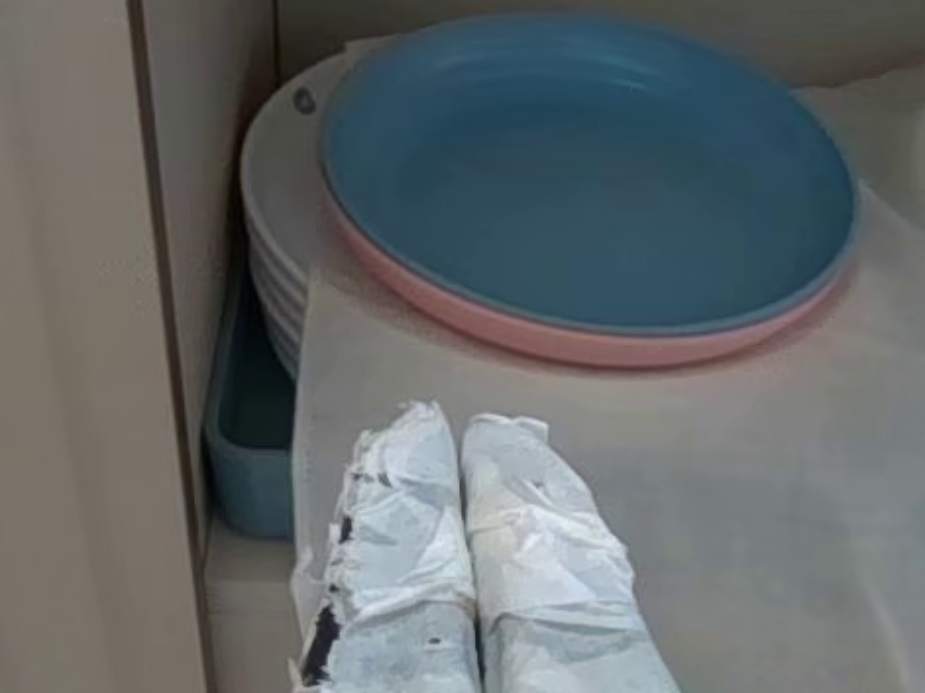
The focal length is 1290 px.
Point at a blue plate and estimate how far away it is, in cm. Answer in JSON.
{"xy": [605, 183], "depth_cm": 47.6}
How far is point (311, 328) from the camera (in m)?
0.414
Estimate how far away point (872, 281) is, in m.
0.446
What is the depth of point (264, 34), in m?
0.587
